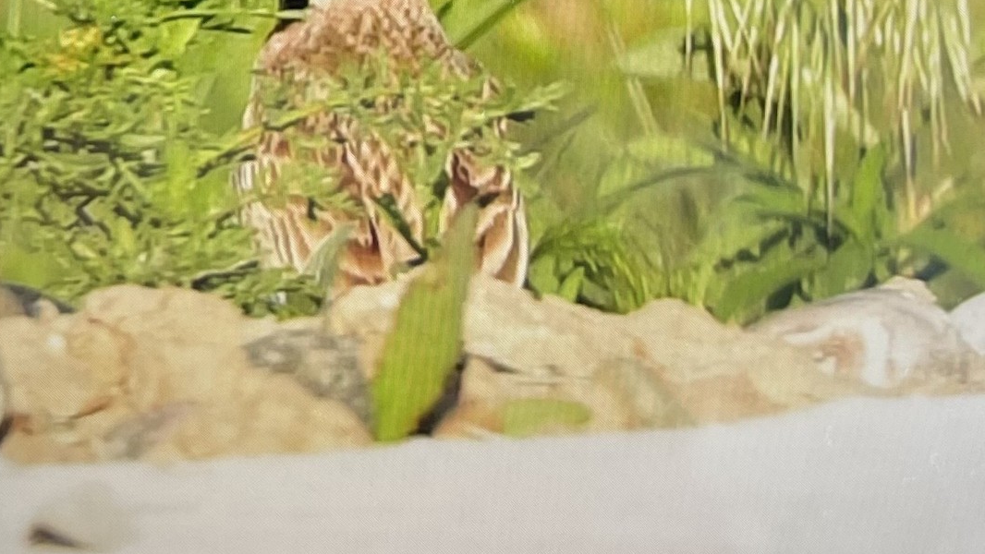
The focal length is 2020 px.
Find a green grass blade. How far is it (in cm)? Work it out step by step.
Position in the image: (425, 335)
Edge pixels: (387, 439), (471, 209)
Span in pixels = sqrt((471 - 387)**2 + (439 - 209)**2) = 245 px
Actual span ~ 4.6 cm
Distance from the camera = focal length * actual span / span in pixels = 2020 * 4.6 / 245 = 37.9 cm
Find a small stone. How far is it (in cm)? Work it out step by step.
Position in the image: (315, 364)
Edge pixels: (257, 338), (368, 390)
Span in pixels = sqrt((368 - 257)**2 + (390 - 338)**2) = 123 px
Actual span ~ 2.3 cm
Distance from the camera = focal length * actual span / span in pixels = 2020 * 2.3 / 123 = 37.8 cm
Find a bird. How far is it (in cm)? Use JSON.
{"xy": [316, 50], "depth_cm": 37.4}
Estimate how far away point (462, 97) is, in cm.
37.6
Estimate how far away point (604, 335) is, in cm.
38.1
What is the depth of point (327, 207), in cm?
37.4
